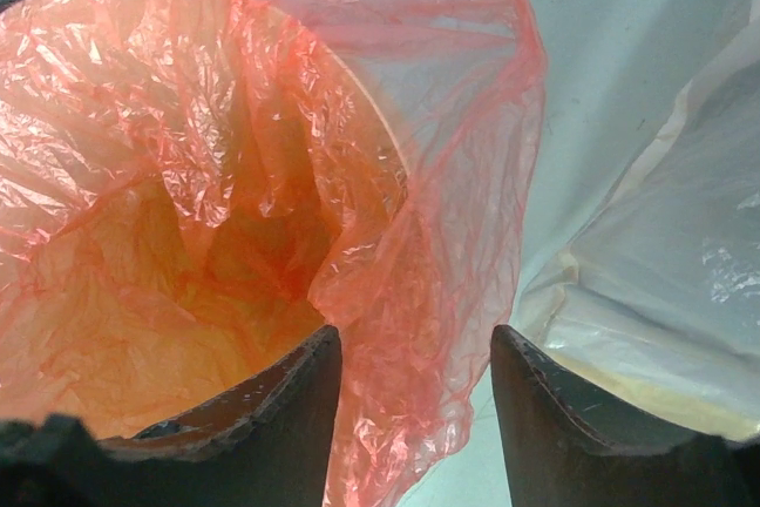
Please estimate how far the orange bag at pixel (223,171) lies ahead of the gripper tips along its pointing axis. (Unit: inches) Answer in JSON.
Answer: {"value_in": 3.4}
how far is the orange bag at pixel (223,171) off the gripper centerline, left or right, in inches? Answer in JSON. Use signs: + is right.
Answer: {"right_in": -3.2}
